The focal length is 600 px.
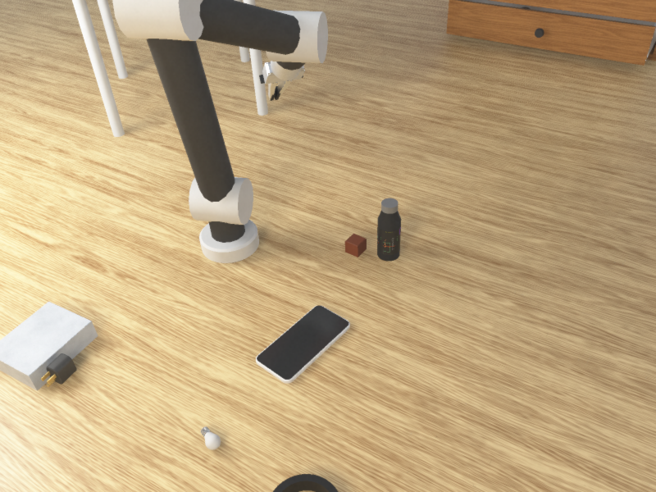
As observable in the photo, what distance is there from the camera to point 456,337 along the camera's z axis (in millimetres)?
974

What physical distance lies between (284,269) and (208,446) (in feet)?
1.270

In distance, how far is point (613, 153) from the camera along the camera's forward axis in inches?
54.43

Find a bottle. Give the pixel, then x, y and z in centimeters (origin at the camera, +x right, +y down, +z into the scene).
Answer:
[389,230], at (11.0, -2.7, 108.1)

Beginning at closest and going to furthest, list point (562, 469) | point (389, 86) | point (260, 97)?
1. point (562, 469)
2. point (260, 97)
3. point (389, 86)

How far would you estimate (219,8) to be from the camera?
0.864 meters

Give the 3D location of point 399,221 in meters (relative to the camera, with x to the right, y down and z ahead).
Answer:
(0.129, -0.044, 1.081)

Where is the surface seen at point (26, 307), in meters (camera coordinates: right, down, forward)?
(-0.540, 0.111, 1.073)

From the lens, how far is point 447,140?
1.463 metres

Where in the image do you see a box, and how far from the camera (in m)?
[43,343], 0.954 m

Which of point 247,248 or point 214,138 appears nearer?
point 214,138

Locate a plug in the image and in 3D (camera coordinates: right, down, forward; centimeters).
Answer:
(60,370), at (-41.0, 19.0, 91.9)

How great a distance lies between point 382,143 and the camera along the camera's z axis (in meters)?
1.464

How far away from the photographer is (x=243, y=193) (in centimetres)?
108.5

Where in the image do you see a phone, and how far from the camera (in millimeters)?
[302, 343], 967 millimeters

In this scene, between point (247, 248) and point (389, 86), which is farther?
point (389, 86)

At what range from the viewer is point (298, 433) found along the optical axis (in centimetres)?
84.9

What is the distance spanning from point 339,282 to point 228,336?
0.736 feet

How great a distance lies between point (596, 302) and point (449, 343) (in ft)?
0.898

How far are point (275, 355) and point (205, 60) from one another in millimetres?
1279

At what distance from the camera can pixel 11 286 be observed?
1120mm
